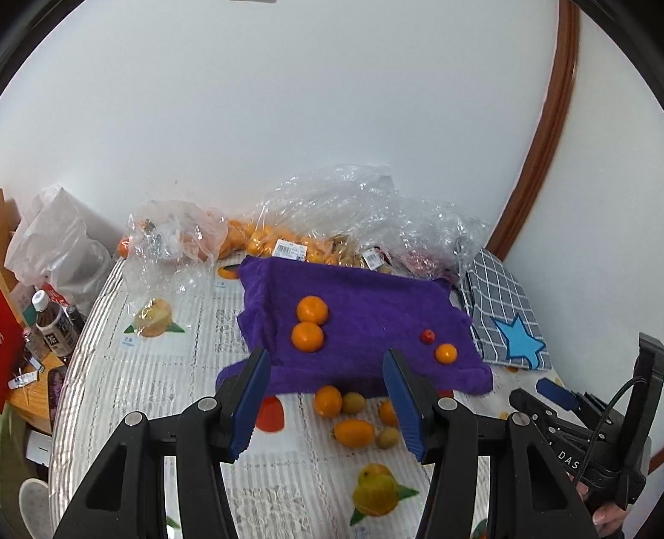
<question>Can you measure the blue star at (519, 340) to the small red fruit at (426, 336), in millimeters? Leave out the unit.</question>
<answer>256</answer>
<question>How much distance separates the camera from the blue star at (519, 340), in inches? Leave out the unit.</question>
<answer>17.1</answer>
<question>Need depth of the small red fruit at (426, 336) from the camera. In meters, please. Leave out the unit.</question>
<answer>0.383</answer>
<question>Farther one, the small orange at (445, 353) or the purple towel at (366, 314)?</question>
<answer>purple towel</answer>
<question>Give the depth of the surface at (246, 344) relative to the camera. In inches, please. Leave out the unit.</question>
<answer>12.3</answer>
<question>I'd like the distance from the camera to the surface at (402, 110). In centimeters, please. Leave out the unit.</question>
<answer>45.7</answer>
